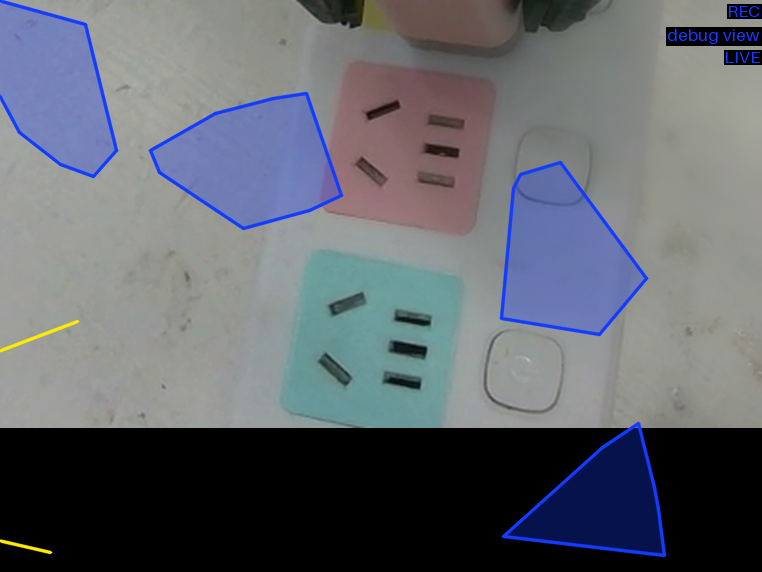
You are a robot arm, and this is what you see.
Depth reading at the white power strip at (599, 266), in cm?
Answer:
Approx. 15.7 cm
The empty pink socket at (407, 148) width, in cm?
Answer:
Approx. 3.4 cm
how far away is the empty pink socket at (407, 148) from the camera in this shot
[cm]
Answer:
Approx. 16.6 cm
